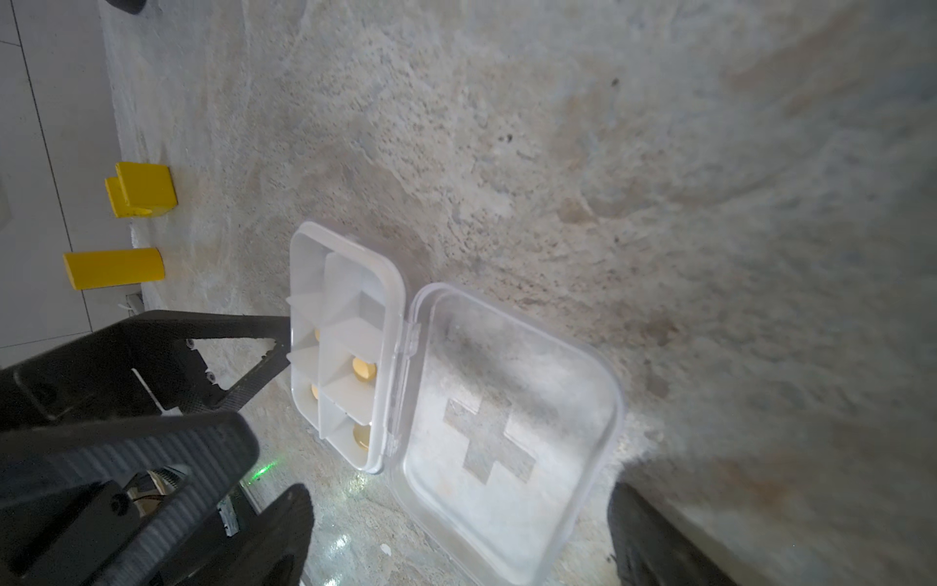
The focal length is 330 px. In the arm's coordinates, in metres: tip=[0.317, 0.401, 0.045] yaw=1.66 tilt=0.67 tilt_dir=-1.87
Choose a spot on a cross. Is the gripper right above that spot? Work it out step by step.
Cross: at (490, 442)
Going straight down, the gripper lands at: (504, 445)
Offset right in the image ≈ -0.006 m
Offset up in the image ≈ -0.001 m
Image right, in the arm's axes = (cos(yaw), sin(yaw)) = (cos(1.66), sin(1.66)) = (-0.089, 0.996)
Image up, in the arm's axes = (-sin(yaw), cos(yaw)) = (-0.996, -0.089)
Move = offset right * image right + offset up * image up = -0.006 * (-0.089, 0.996) + (-0.001) * (-0.996, -0.089) = (0.002, -0.006) m
New position = tip + move = (0.317, 0.401) + (0.002, -0.006) = (0.319, 0.395) m
Distance to move = sqrt(0.002^2 + (-0.006)^2) = 0.006 m
Lined up (within 0.02 m)? 0.006 < 0.02, so yes
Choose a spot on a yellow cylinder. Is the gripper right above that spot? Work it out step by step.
Yellow cylinder: at (114, 268)
Going straight down, the gripper lands at: (504, 445)
Offset right in the image ≈ -0.380 m
Offset up in the image ≈ 0.037 m
Image right, in the arm's axes = (cos(yaw), sin(yaw)) = (cos(1.66), sin(1.66)) = (-0.089, 0.996)
Image up, in the arm's axes = (-sin(yaw), cos(yaw)) = (-0.996, -0.089)
Move = offset right * image right + offset up * image up = -0.380 * (-0.089, 0.996) + 0.037 * (-0.996, -0.089) = (-0.003, -0.382) m
New position = tip + move = (0.317, 0.401) + (-0.003, -0.382) = (0.314, 0.019) m
Distance to move = sqrt((-0.003)^2 + (-0.382)^2) = 0.382 m
Lined up (within 0.02 m)? 0.382 >= 0.02, so no
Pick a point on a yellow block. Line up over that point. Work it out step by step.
Yellow block: at (142, 190)
Going straight down, the gripper lands at: (504, 445)
Offset right in the image ≈ -0.302 m
Offset up in the image ≈ 0.096 m
Image right, in the arm's axes = (cos(yaw), sin(yaw)) = (cos(1.66), sin(1.66)) = (-0.089, 0.996)
Image up, in the arm's axes = (-sin(yaw), cos(yaw)) = (-0.996, -0.089)
Move = offset right * image right + offset up * image up = -0.302 * (-0.089, 0.996) + 0.096 * (-0.996, -0.089) = (-0.069, -0.309) m
New position = tip + move = (0.317, 0.401) + (-0.069, -0.309) = (0.248, 0.092) m
Distance to move = sqrt((-0.069)^2 + (-0.309)^2) = 0.317 m
Lined up before moving (within 0.02 m)? 0.317 >= 0.02, so no
